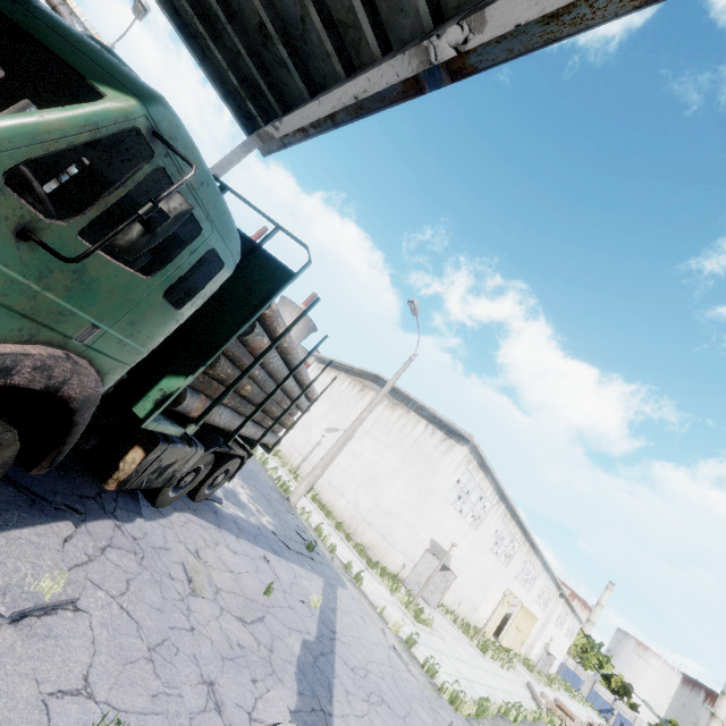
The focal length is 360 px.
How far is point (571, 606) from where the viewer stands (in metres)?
43.9

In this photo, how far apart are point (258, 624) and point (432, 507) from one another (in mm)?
14853

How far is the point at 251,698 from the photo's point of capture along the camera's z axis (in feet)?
14.0

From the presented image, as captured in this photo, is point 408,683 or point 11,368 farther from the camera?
point 408,683

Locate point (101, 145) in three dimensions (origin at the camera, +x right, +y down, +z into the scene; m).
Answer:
(-3.05, -2.53, 4.23)

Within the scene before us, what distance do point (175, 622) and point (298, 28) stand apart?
10040 mm

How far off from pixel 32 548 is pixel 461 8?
27.9ft

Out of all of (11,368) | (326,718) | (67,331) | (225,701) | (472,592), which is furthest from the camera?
(472,592)

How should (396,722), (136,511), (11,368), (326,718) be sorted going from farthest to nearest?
(396,722) > (136,511) > (326,718) > (11,368)

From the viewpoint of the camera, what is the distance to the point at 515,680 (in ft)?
69.9

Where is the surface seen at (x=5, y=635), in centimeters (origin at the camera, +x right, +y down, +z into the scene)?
(-272, 208, 276)

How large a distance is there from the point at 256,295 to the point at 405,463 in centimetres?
1778

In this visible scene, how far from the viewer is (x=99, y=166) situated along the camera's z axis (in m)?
4.23

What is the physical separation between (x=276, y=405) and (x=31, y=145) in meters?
5.83

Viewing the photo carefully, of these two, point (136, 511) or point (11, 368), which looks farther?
point (136, 511)

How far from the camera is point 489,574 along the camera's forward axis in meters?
26.2

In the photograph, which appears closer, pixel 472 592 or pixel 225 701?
pixel 225 701

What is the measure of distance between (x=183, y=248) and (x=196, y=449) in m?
3.57

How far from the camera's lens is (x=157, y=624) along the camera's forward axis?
4141mm

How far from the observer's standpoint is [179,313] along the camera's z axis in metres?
3.51

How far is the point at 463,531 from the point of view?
21.9m

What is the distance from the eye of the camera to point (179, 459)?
5.29m

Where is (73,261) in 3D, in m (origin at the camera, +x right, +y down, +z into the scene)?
(-1.59, -0.56, 2.00)
